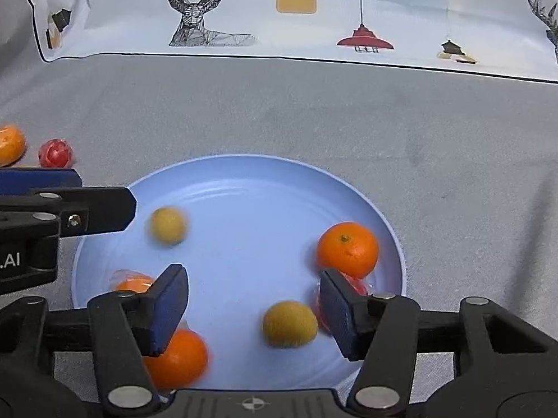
Operator: Splitting the picture with one vertical line so the small yellow fruit near 168,226 and the mandarin near 347,249 land on different sides, which side gets the small yellow fruit near 168,226: left or right?
Robot: left
Operator: Suppose the camera faces due south. Is the mandarin near 347,249 on the east or west side of the small yellow fruit near 168,226?
Robot: west
